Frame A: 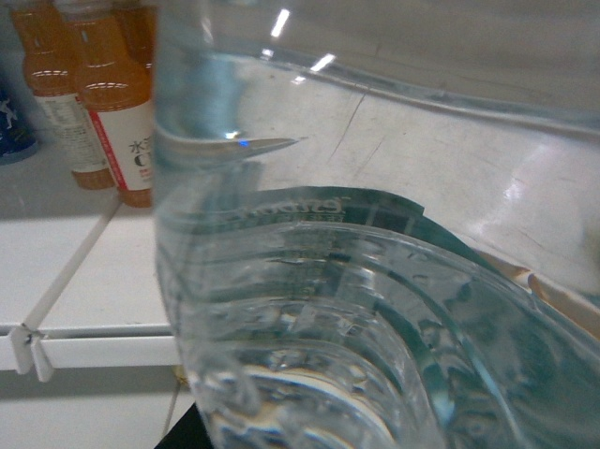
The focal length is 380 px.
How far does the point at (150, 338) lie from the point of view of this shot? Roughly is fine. 271 mm.
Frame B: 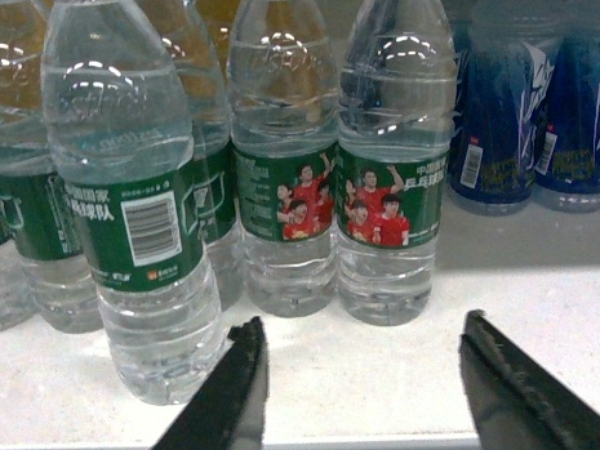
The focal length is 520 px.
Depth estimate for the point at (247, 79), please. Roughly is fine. 261 mm.
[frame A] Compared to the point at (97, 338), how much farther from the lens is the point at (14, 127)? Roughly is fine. 200 mm.
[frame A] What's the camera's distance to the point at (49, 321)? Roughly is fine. 282 mm.
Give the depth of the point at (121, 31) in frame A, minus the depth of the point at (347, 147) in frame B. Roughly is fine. 44 mm.
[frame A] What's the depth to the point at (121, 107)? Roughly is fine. 326 mm.
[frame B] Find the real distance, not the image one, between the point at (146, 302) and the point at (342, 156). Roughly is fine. 126 mm.
